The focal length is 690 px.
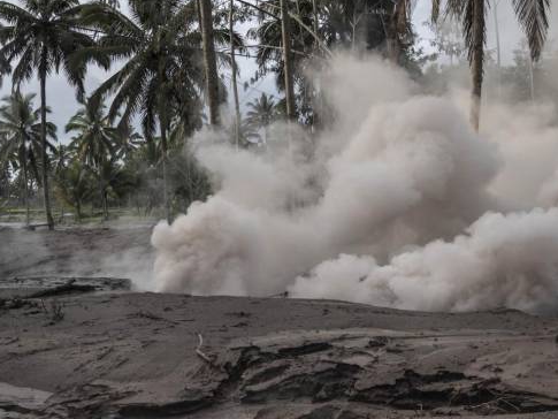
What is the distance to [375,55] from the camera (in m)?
21.5

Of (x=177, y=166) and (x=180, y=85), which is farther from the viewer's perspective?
(x=177, y=166)

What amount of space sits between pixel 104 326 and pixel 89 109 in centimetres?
2129

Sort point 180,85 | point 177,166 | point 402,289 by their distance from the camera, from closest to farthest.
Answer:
point 402,289
point 180,85
point 177,166

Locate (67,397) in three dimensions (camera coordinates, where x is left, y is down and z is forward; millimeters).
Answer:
(1870, 1669, 6199)

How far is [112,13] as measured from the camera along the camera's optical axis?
89.7 feet

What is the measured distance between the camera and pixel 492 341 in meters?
6.94

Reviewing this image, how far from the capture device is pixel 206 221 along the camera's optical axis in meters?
14.3

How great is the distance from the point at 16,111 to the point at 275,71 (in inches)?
1003

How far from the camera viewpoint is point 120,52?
89.4 feet

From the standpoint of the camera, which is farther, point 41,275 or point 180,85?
point 180,85

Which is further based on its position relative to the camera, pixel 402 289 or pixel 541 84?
pixel 541 84

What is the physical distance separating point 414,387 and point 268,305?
4726mm

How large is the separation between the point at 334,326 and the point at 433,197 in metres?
6.09

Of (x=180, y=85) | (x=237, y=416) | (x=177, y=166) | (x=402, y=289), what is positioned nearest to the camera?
(x=237, y=416)

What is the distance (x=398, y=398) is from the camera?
576cm

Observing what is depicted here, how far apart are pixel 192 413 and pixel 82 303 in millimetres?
5992

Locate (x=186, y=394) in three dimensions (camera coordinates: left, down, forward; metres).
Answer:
(0.83, 1.67, 6.29)

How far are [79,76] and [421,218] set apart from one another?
775 inches

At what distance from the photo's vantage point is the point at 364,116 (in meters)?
17.8

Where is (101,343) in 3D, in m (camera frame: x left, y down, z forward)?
(2.04, 1.55, 8.06)

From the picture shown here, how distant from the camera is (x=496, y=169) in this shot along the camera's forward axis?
1400 cm

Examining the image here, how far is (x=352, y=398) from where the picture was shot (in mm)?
5927
